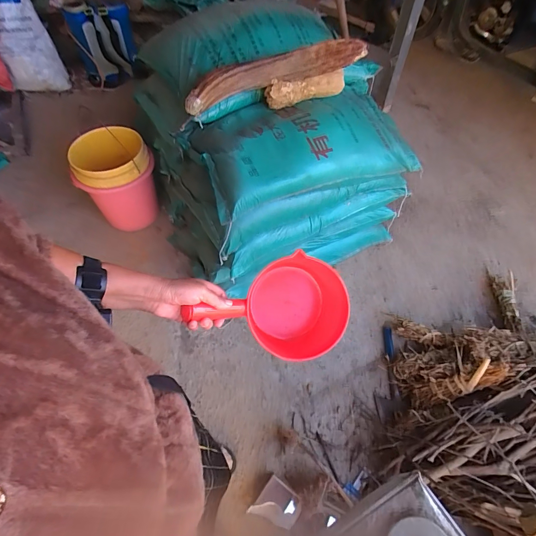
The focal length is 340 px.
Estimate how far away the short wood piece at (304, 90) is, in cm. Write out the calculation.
Edges: (265, 99), (344, 79)
True size ≈ 30.0 cm
Size in the image = sqrt((344 - 265)^2 + (99 - 79)^2) = 81 px
Depth = focal length * true size / size in the image = 340 * 30.0 / 81 = 125.9 cm
